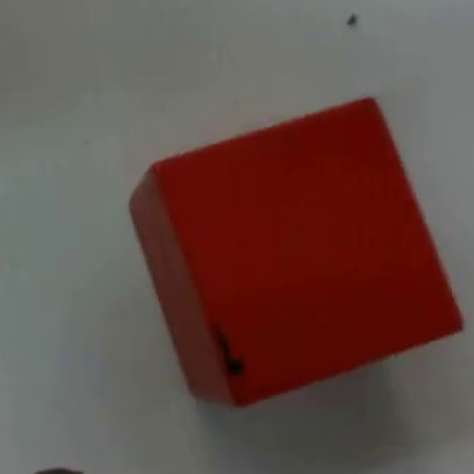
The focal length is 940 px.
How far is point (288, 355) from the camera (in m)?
0.183
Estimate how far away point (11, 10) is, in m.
0.235
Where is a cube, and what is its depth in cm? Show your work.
Pixel: (297, 254)
Opposite edges: (250, 132), (333, 377)
Span in pixels = sqrt((333 - 250)^2 + (377 - 132)^2) = 259 px
Physical span: about 5.0 cm
Depth = focal length * physical span / span in pixels = 940 * 5.0 / 259 = 18.1 cm
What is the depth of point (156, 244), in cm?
20.9
